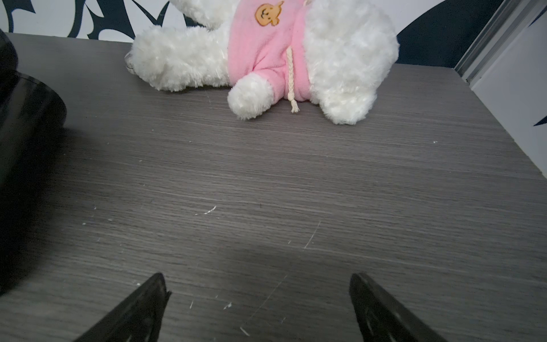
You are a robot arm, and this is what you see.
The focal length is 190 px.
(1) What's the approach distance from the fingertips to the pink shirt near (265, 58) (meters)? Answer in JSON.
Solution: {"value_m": 0.186}
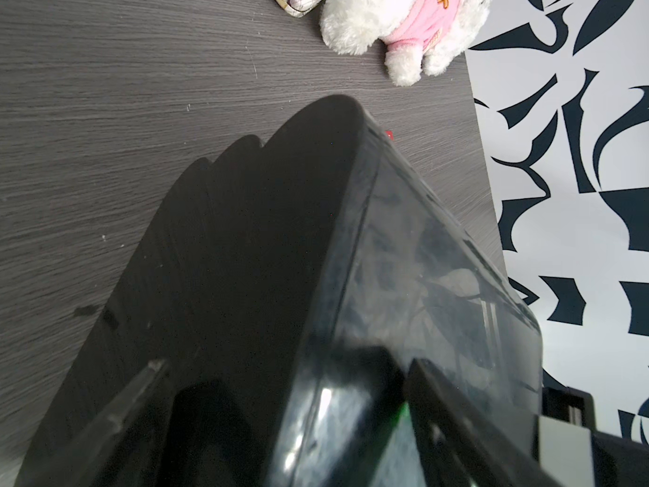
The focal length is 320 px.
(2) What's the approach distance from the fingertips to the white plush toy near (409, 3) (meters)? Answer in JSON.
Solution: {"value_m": 0.374}
